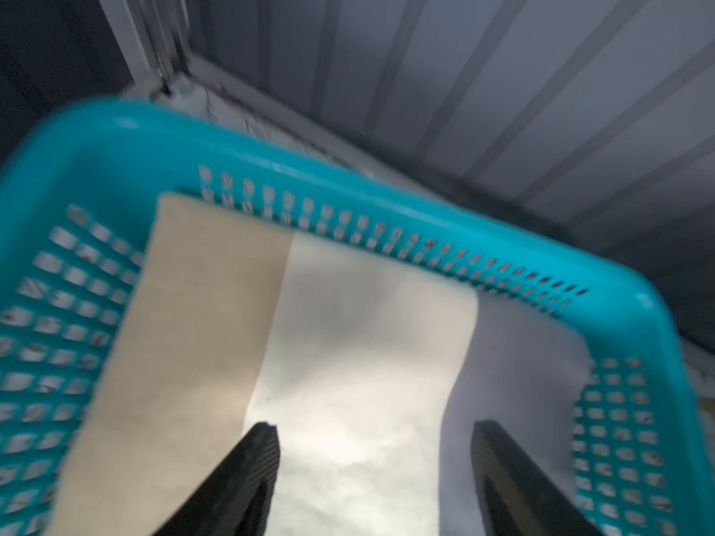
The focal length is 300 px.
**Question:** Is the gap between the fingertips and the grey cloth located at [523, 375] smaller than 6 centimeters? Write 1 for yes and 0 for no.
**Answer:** 0

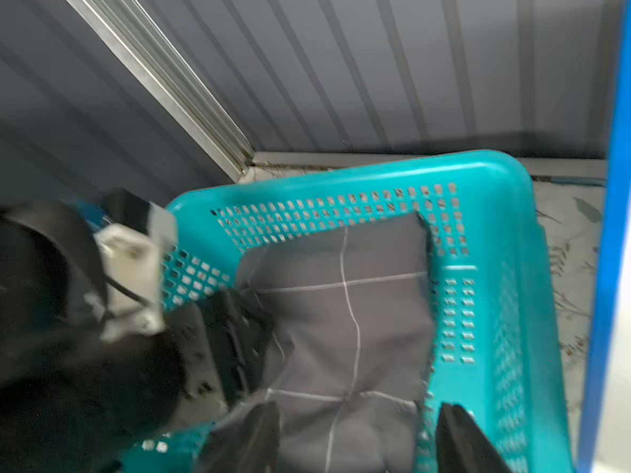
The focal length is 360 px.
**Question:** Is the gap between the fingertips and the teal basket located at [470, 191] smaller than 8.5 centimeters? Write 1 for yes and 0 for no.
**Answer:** 0

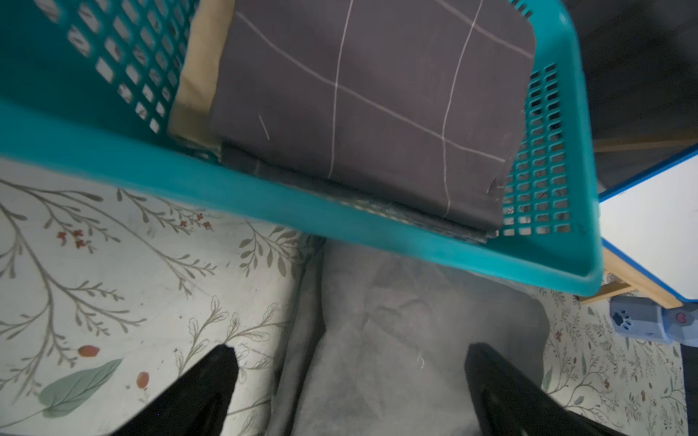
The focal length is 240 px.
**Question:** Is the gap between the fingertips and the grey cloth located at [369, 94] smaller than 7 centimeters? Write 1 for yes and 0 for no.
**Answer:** 0

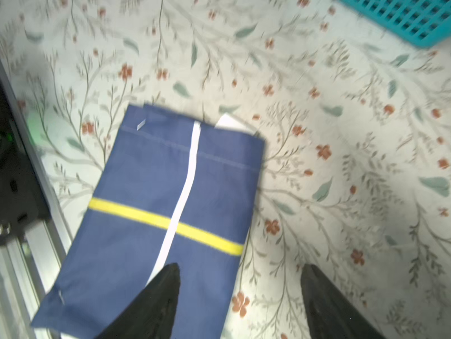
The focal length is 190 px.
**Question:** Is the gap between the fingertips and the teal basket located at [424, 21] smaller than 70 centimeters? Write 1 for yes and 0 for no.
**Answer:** 1

